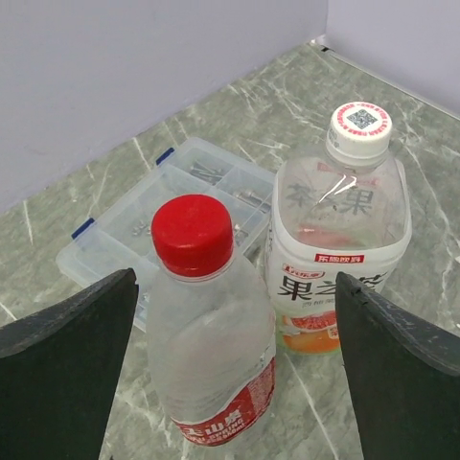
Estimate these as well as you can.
Q: What is the Euclidean distance from the gripper fingertips to the white cap at (358, 134)?
A: 3.9 cm
B: 6.1 cm
C: 9.4 cm
A: C
Q: Horizontal alignment with the red cap at (192, 229) requires moving which way, left or right?
A: left
B: right
A: A
Q: Quick check: fingertips to the red cap at (192, 229), along the approach axis, how far?
A: 1.9 cm
B: 3.2 cm
A: A
